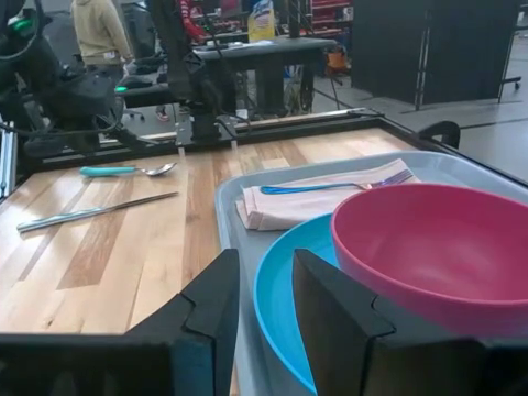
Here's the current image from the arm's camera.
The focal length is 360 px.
[request] How far ahead along the tool axis is the blue plate near 309,237 from the TCP?
(a) 383 millimetres
(b) 229 millimetres
[reply] b
[request] TCP to the grey-blue tray near 265,377, side/vertical/depth components?
(a) 13 millimetres right; 143 millimetres down; 89 millimetres forward
(b) 13 millimetres right; 143 millimetres up; 89 millimetres forward
[reply] a
[request] In this image, how far are the gripper's fingertips from the cutlery near 292,190?
(a) 392 millimetres
(b) 1870 millimetres
(c) 856 millimetres
[reply] a
[request] Am I, at my fingertips, closer than 500 millimetres to the pink bowl near 458,252?
(a) Yes
(b) No
[reply] a
